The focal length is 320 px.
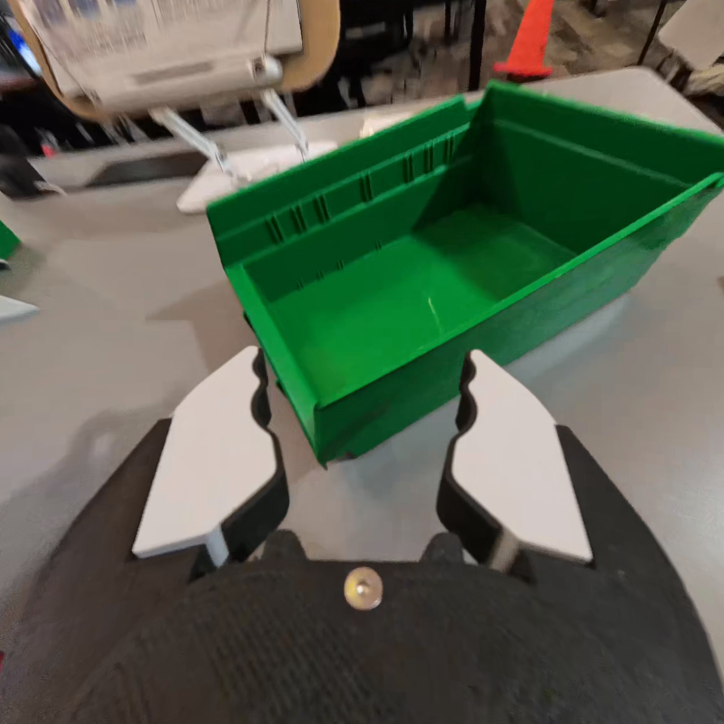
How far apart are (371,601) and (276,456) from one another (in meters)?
0.037

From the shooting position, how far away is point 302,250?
30.4 centimetres

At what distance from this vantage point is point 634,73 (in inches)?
19.02

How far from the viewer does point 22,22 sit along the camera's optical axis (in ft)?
1.118

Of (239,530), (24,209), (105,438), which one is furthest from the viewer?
(24,209)

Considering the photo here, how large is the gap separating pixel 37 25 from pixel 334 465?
529 mm

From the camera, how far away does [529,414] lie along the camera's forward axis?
0.092m

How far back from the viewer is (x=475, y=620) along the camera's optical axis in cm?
4.6

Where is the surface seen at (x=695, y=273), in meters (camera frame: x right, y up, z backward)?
(0.272, 0.073, -0.260)

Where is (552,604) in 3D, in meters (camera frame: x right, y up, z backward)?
(0.029, -0.037, -0.048)

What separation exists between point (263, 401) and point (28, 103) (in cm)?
263.7

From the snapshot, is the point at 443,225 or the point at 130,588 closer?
the point at 130,588

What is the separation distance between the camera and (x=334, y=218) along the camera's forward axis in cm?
30.1

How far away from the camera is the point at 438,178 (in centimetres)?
32.3

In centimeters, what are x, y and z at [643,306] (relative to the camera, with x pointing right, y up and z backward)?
(22.1, 4.4, -25.0)

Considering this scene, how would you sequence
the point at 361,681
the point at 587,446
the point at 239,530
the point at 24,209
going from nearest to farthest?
the point at 361,681 → the point at 239,530 → the point at 587,446 → the point at 24,209

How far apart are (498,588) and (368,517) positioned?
0.524 feet

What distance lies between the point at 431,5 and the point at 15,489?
189.0 centimetres

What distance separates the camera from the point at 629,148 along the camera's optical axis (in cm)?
22.4

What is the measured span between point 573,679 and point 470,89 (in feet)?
7.238

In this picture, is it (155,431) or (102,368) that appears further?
(102,368)

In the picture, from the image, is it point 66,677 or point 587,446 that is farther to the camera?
point 587,446

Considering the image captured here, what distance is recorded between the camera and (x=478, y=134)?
315 mm
